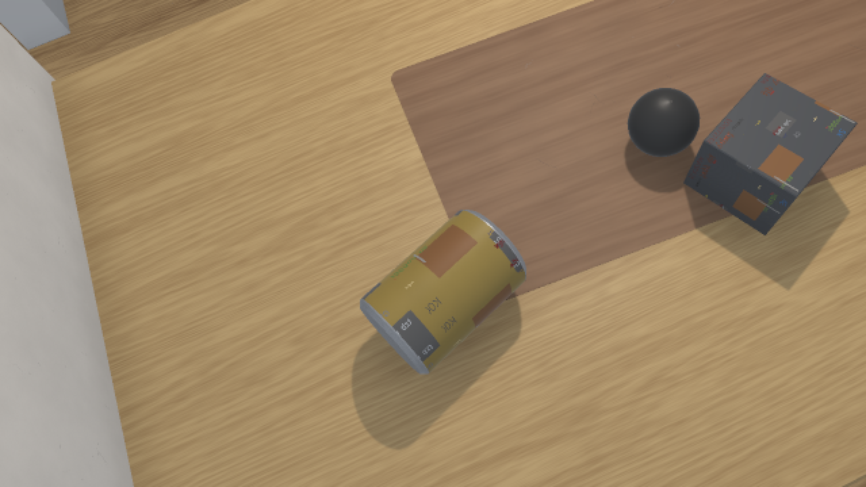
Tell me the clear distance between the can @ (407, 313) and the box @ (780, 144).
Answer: around 6.4 in
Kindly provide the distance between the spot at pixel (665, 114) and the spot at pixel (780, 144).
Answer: around 3.3 in
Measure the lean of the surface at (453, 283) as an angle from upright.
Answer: around 69 degrees
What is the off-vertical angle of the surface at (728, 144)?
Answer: around 89 degrees
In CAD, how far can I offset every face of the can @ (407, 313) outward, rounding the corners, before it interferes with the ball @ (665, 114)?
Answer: around 5.9 in
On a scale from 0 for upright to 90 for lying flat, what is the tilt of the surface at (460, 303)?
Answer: around 47 degrees
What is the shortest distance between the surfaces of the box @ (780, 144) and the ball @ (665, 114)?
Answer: around 0.5 in
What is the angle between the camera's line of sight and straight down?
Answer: around 26 degrees
